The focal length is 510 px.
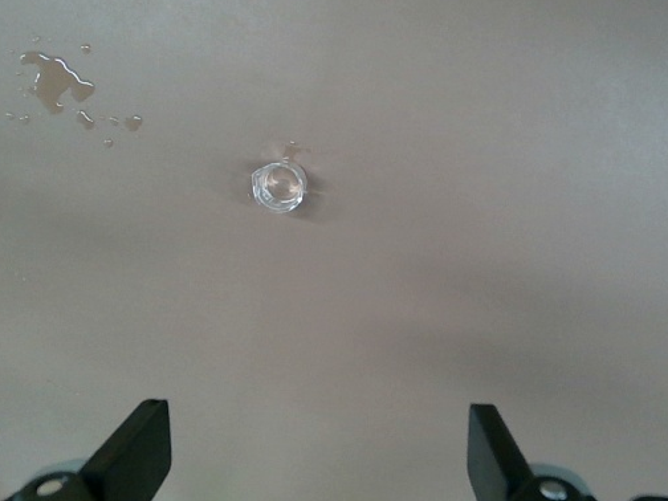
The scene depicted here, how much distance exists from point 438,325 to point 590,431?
234 mm

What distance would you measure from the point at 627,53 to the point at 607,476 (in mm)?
498

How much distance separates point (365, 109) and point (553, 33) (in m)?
0.205

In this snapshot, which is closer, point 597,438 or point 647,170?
point 647,170

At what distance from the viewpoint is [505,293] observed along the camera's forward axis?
572mm

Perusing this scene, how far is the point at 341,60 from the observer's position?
51.6 cm

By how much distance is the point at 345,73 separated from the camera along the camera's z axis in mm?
519

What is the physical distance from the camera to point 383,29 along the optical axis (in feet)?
1.662

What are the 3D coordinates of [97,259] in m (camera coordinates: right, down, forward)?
(-0.264, 0.009, 0.585)

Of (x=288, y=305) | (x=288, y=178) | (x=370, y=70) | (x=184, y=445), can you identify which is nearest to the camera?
(x=370, y=70)

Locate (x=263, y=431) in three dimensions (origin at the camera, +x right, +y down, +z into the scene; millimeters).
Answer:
(-85, 218, 632)

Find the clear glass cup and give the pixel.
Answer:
(281, 186)

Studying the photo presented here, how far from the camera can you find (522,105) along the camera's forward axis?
51.9 centimetres

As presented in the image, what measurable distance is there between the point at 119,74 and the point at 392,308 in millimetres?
384

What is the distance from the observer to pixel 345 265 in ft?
1.879

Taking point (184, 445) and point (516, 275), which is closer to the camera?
point (516, 275)

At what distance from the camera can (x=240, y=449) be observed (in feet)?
2.101

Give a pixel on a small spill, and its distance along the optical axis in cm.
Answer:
(56, 80), 53.6 cm

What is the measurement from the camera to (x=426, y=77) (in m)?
0.517
